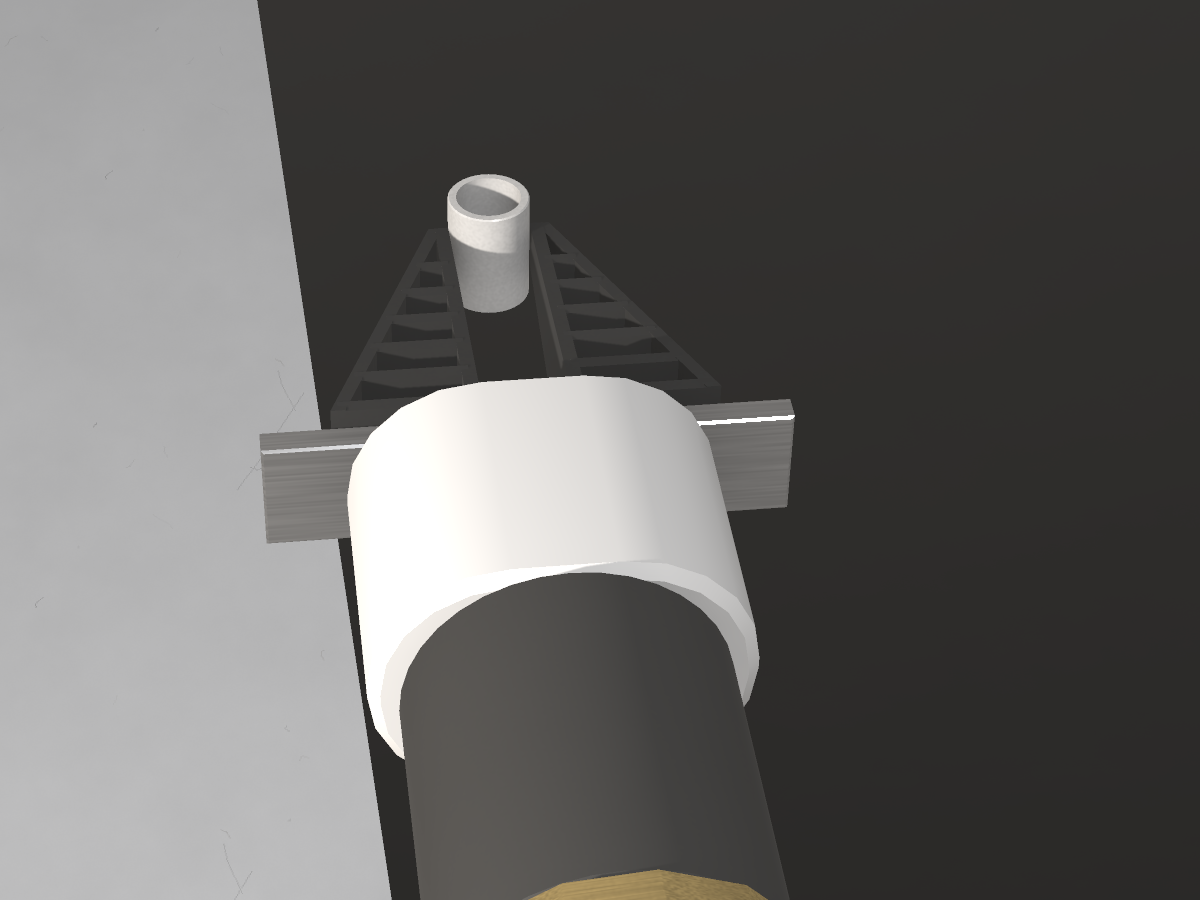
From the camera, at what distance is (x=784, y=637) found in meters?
1.161

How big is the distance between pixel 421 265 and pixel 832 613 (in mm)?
559

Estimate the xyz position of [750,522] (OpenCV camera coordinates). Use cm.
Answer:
(5.6, 2.7, 109.4)

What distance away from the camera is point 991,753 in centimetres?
123.2

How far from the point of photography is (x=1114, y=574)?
111.6 centimetres

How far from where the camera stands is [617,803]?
1.523ft

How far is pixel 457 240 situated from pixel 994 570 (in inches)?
21.02

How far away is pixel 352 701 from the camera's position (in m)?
1.490

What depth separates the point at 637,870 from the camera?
45.4cm

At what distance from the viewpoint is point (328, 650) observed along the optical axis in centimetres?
150.7

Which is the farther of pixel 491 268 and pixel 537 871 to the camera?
pixel 491 268

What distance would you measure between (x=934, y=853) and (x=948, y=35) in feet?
1.736

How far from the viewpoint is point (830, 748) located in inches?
48.54

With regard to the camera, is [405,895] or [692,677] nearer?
[692,677]

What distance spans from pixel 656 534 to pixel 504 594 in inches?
1.25

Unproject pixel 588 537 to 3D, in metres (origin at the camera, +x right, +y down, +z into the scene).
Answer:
(-0.002, 0.015, 0.517)

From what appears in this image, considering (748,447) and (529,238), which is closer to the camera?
(748,447)
